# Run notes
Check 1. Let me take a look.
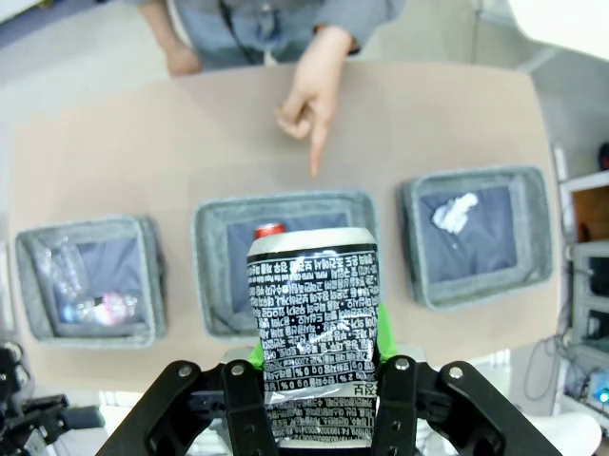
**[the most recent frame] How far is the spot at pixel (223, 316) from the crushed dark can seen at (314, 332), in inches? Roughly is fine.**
20 inches

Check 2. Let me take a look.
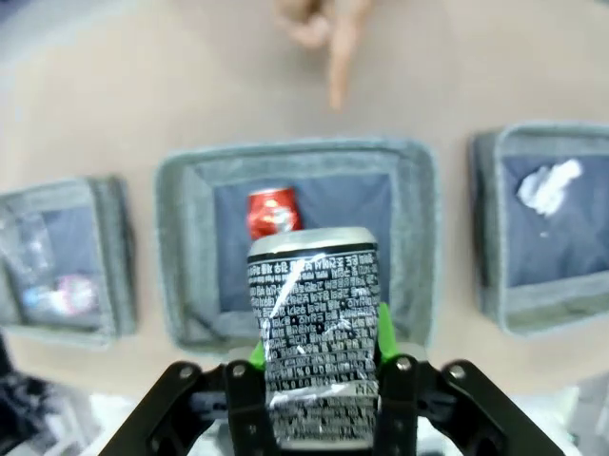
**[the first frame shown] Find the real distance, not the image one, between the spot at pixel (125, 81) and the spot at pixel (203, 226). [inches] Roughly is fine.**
51 inches

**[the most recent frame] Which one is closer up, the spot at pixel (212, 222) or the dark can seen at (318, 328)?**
the dark can seen at (318, 328)

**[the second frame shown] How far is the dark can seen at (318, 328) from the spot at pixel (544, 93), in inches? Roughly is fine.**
18 inches

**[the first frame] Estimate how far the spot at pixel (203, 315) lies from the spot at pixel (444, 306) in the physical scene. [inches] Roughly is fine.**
15 inches

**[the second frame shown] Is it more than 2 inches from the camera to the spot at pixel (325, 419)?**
yes

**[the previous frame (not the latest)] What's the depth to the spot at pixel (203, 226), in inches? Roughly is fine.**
22 inches

